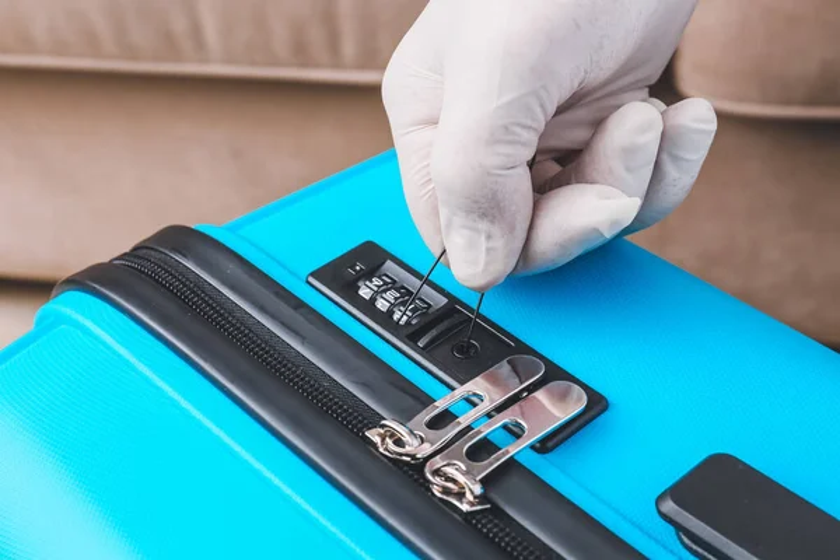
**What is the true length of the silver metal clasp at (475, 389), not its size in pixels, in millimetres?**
Roughly 51 millimetres

